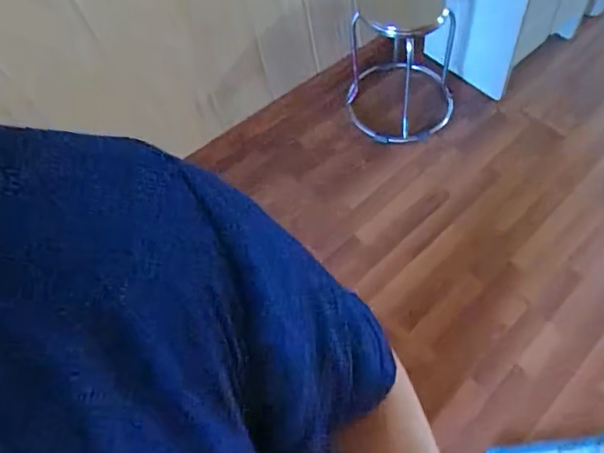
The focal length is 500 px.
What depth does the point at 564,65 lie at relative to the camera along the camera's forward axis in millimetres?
1641

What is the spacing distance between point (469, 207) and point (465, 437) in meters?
0.68

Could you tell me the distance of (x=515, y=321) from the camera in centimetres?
125.4

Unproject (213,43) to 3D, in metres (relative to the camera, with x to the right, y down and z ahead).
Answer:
(-0.228, -0.496, 1.394)

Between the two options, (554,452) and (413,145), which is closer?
(554,452)

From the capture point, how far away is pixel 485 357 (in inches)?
47.54

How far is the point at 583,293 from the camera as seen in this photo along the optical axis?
128.0 cm

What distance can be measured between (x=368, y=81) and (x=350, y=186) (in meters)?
0.44

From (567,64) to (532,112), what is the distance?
0.768ft

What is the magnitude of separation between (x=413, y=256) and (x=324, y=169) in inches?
18.12

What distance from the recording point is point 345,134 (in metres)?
1.74

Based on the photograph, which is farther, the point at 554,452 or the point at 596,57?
the point at 596,57

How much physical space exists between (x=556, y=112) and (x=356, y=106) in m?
0.71

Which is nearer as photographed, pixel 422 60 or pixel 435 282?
pixel 435 282

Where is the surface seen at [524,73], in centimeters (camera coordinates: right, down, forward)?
(81.2, -55.9, 167.9)

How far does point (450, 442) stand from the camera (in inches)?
43.61

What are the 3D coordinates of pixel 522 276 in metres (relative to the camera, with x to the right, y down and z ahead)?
(0.623, 0.143, 1.327)

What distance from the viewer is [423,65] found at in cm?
172.0

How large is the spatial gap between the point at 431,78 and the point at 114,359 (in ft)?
5.45

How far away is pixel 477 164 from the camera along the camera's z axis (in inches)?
61.91

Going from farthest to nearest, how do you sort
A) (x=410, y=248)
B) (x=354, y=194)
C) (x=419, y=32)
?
1. (x=354, y=194)
2. (x=410, y=248)
3. (x=419, y=32)

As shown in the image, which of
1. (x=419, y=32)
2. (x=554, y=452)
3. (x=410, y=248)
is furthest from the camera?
(x=410, y=248)

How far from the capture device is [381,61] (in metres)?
1.80
